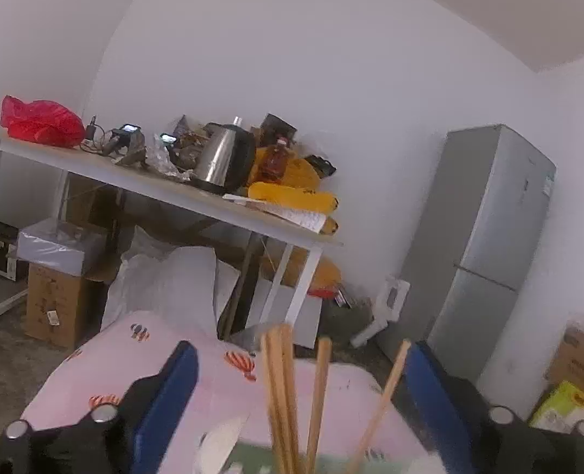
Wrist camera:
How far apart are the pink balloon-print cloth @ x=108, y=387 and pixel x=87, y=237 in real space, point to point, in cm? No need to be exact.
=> About 93 cm, straight-line.
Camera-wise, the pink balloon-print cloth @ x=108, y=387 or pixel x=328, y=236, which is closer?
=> The pink balloon-print cloth @ x=108, y=387 sits closer.
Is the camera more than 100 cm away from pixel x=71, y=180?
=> Yes
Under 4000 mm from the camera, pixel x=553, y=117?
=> Yes
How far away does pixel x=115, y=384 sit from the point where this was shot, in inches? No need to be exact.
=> 14 in.
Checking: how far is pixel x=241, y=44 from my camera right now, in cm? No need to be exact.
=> Roughly 186 cm from the viewpoint.
